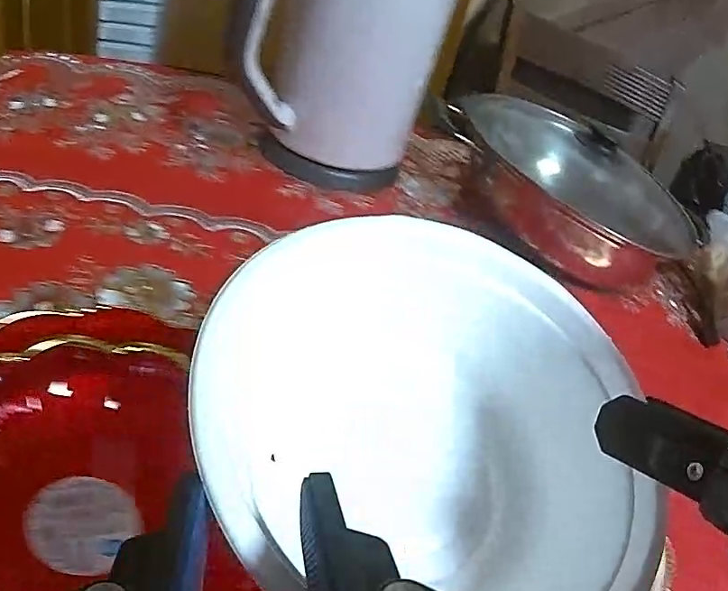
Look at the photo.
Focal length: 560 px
**Is it the case that the large white plate at pixel (425, 415) is closer to the camera than the white electric kettle at pixel (353, 45)?**
yep

**Is it the case that the spot at pixel (36, 364) is closer to the camera than the spot at pixel (151, 174)?**
yep

**Is it the case that the spot at pixel (483, 449) is closer to the camera than the spot at pixel (368, 568)?**
nope

**Is it the case that the spot at pixel (398, 243) is closer to the camera than the spot at pixel (191, 561)?**
nope

**What is the distance between the camera and the spot at pixel (491, 387)?**
187 mm

**how far away is the large white plate at pixel (425, 415) from the white electric kettle at pixel (353, 45)**
317 mm

**Length of the straight line joining the spot at pixel (368, 568) and the spot at pixel (483, 449)?**
103 mm

